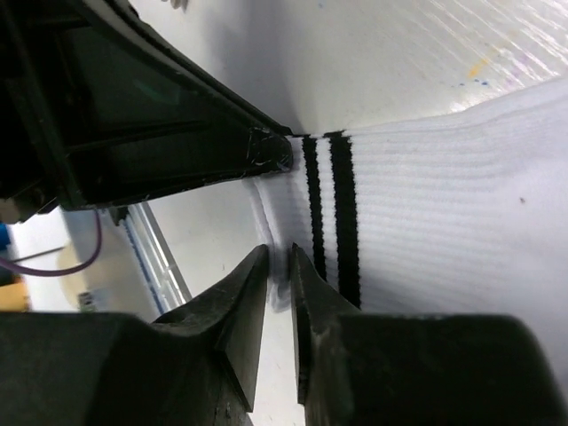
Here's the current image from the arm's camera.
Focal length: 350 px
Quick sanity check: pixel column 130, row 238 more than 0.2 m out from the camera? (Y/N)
Y

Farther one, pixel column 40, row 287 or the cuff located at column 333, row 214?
pixel column 40, row 287

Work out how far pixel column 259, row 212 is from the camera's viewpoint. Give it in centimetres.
17.6

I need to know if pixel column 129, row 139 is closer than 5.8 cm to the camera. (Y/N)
N

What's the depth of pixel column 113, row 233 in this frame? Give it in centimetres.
45.9

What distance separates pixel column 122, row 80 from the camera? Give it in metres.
0.121

